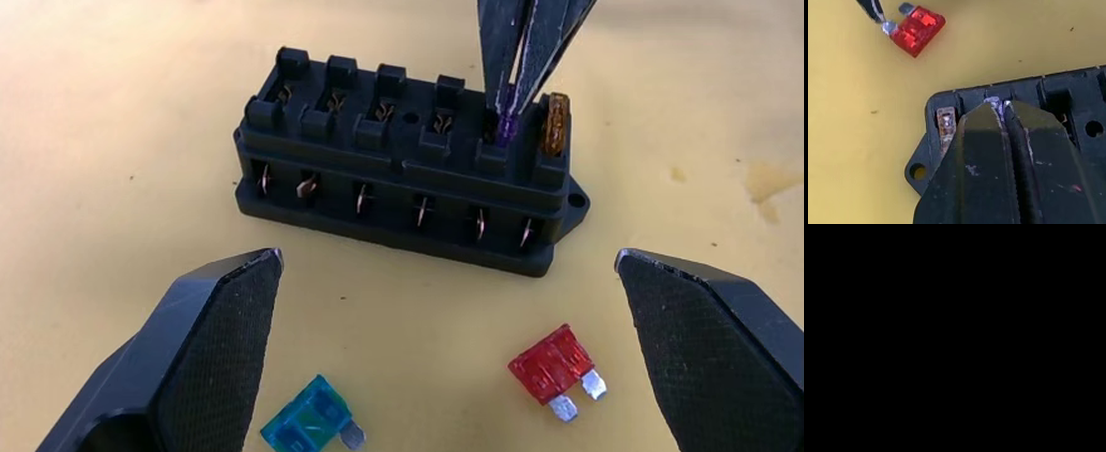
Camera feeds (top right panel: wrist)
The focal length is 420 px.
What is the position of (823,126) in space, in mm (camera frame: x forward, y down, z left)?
(145, 5, 46)

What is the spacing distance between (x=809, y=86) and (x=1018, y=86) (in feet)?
0.248

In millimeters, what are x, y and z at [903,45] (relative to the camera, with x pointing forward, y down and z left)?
(151, -24, 19)

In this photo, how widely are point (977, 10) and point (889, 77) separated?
0.043 m

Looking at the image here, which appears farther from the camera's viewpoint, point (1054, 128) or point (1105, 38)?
point (1105, 38)

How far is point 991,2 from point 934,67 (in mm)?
35

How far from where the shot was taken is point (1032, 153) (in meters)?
0.072

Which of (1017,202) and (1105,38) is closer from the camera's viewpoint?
(1017,202)

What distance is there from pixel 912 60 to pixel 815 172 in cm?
5.1

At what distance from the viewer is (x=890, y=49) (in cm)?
15.4

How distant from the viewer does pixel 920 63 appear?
15.2cm

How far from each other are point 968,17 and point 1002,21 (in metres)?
0.013

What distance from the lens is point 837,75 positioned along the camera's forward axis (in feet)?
0.496

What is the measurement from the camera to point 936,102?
0.420 feet

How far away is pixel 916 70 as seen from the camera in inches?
5.94

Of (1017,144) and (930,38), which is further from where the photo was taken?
(930,38)

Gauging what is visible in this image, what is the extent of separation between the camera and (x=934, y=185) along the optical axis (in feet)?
0.226

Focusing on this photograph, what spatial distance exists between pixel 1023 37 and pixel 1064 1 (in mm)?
23

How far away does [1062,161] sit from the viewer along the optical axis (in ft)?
0.230

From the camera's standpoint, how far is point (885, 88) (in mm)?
149

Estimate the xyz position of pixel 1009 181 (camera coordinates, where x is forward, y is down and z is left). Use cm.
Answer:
(6.7, 1.1, -0.8)
